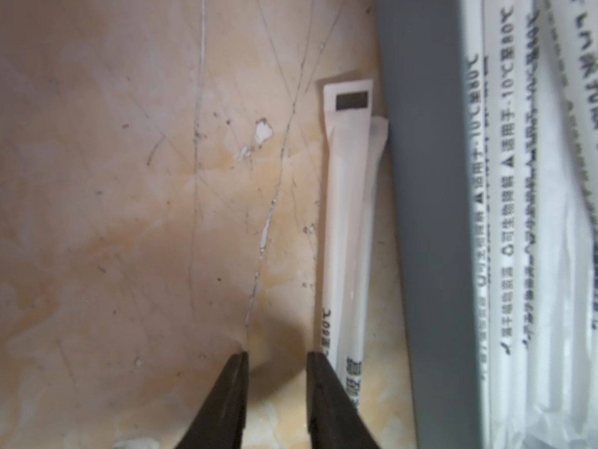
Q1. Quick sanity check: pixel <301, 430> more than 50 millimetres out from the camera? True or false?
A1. True.

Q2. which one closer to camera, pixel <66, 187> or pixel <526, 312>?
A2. pixel <66, 187>

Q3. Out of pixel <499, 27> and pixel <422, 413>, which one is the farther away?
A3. pixel <422, 413>

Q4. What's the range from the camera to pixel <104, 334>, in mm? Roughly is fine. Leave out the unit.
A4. 84

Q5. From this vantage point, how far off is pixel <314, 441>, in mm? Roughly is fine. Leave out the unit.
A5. 88

